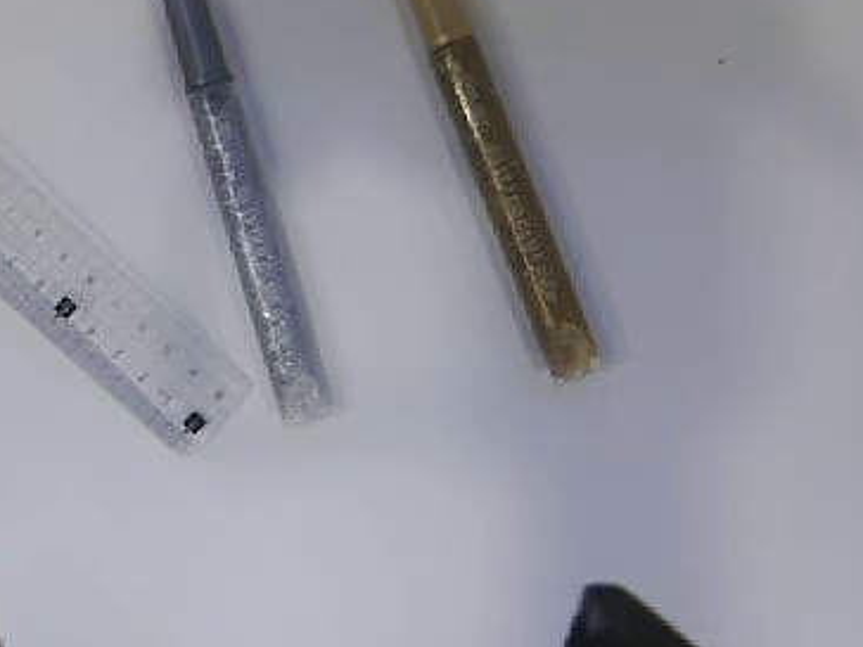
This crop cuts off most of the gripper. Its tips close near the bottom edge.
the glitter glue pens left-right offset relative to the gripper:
Left 0.5 centimeters
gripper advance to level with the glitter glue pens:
21.5 centimeters
